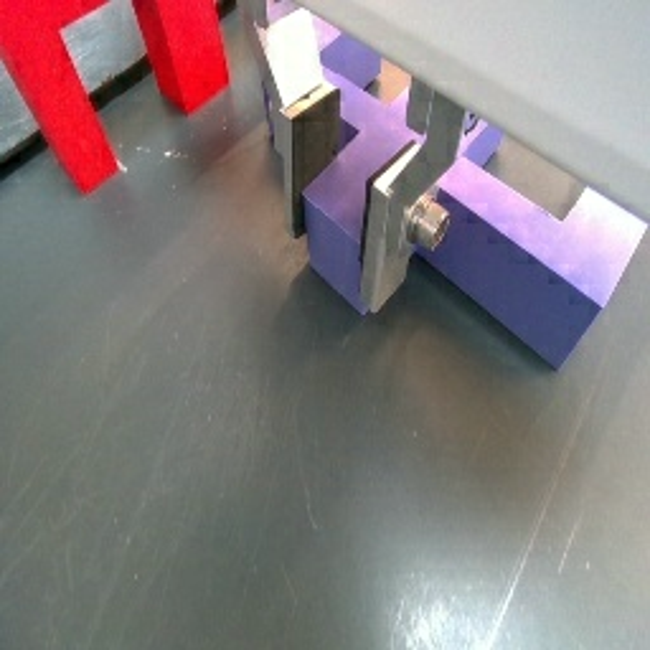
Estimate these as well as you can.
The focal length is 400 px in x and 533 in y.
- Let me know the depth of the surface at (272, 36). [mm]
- Approx. 123 mm.
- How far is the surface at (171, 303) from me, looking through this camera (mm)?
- Approx. 163 mm.
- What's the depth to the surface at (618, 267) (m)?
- Approx. 0.129 m.
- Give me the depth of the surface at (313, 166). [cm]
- Approx. 15.0 cm.
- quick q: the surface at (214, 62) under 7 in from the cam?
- No.
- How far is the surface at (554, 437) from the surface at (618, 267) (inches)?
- Approx. 1.8 in.
